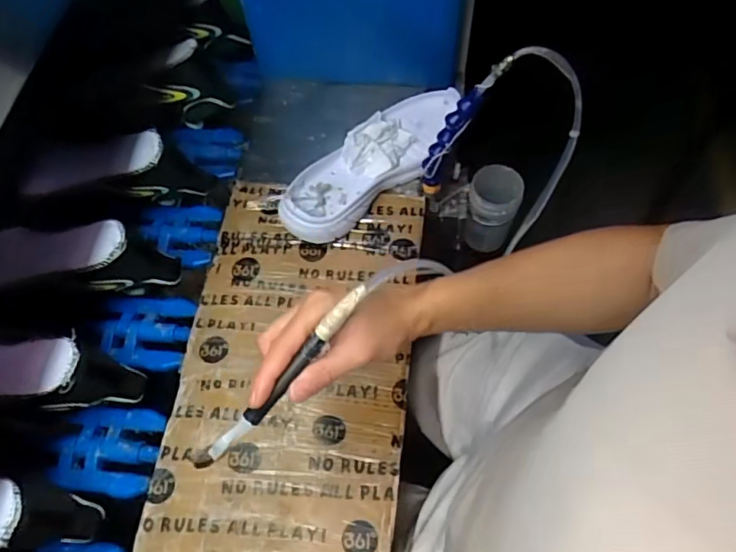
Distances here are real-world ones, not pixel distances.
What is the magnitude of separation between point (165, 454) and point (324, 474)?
6.62 inches

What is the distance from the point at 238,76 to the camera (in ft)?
2.825

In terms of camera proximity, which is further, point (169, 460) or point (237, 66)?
point (237, 66)

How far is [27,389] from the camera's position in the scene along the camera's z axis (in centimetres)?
54.7

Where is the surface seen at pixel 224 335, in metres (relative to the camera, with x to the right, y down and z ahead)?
(-0.163, 0.067, 0.627)

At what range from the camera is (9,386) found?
0.555 meters

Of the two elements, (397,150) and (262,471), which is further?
(397,150)

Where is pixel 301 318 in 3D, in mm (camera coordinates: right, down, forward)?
(-50, 32, 414)

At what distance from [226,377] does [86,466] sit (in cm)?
18.4

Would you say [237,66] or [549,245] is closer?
[549,245]

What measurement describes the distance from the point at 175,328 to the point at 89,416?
5.23 inches

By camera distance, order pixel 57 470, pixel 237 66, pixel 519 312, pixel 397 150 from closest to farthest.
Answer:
pixel 519 312, pixel 57 470, pixel 397 150, pixel 237 66

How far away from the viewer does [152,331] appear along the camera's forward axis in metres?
0.664

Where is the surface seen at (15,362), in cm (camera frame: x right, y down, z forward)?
(-36.2, 8.9, 56.7)

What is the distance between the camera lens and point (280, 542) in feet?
1.720

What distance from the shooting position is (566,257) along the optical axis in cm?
45.0

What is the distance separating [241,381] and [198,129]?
1.410ft

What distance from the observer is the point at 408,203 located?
0.704 metres

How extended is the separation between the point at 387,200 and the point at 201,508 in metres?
0.410

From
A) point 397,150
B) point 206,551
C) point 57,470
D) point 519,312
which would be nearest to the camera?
point 519,312

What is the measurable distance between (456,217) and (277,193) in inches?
9.92

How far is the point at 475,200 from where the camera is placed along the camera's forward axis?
2.529 ft

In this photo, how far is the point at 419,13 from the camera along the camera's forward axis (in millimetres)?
975
